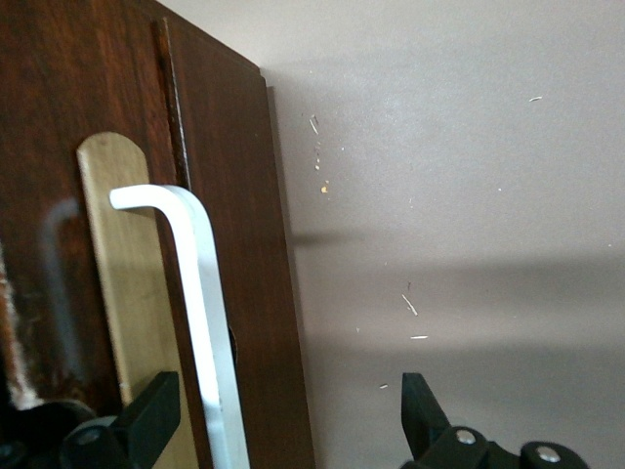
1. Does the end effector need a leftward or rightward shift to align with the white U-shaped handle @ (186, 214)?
Left
